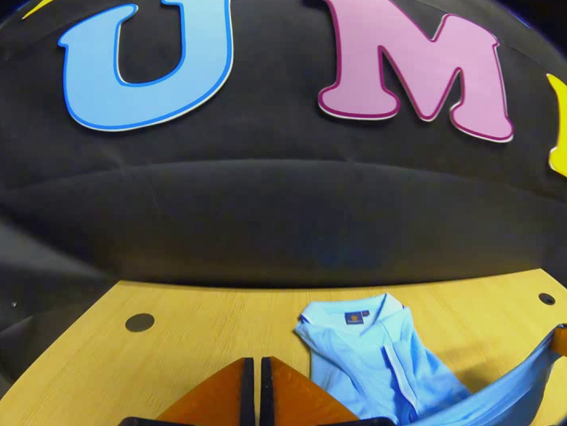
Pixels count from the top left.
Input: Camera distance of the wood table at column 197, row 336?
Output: roughly 12.8 inches
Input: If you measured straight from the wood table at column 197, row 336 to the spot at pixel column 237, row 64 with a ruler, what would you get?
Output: roughly 16.9 inches
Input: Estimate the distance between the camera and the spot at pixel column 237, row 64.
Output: roughly 10.2 inches
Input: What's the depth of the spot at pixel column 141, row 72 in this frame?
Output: roughly 9.6 inches
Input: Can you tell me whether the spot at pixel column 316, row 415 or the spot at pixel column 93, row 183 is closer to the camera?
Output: the spot at pixel column 316, row 415
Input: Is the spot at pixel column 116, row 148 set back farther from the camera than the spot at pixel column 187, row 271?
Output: no
